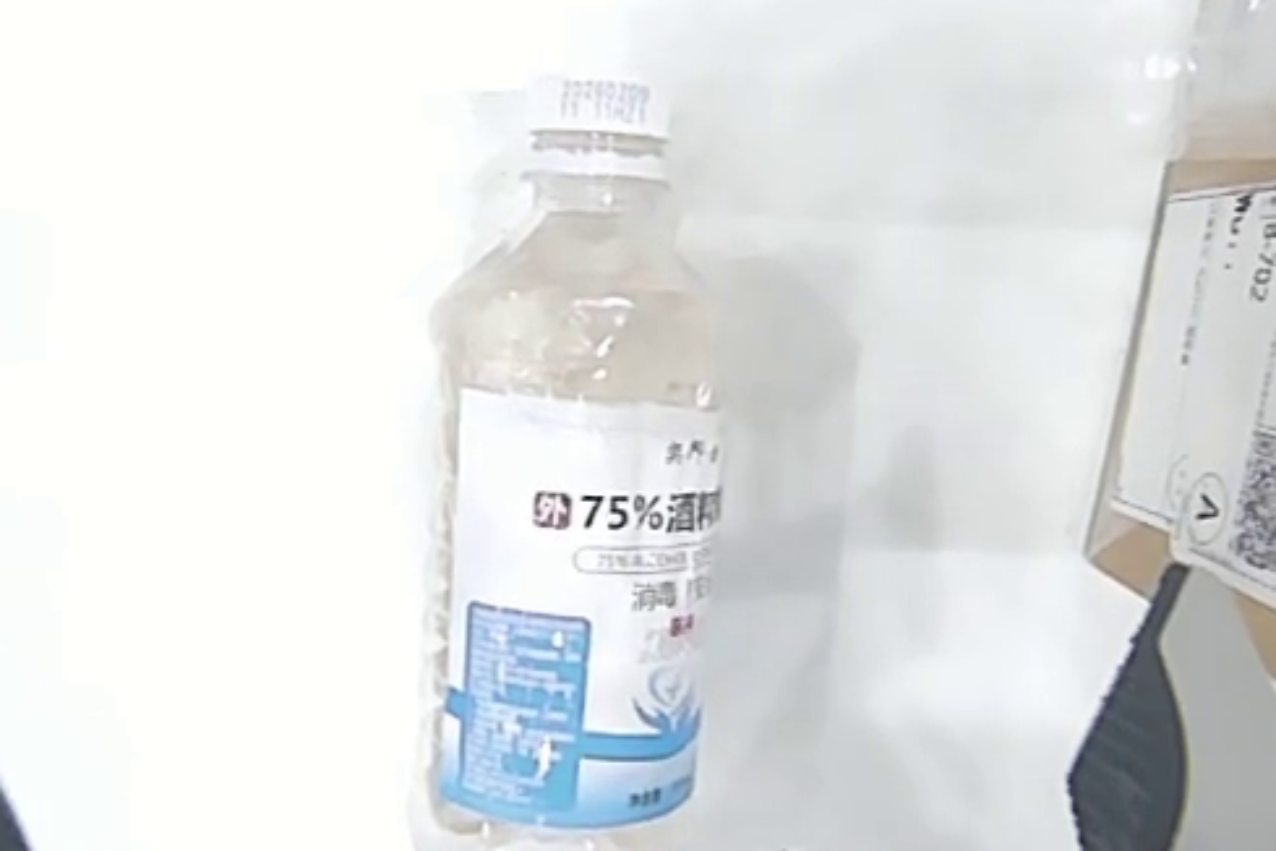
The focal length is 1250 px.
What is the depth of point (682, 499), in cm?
25.1
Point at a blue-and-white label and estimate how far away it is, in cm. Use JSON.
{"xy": [580, 549], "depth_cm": 24.7}
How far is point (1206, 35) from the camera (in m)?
0.28
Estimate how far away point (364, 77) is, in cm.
28.9
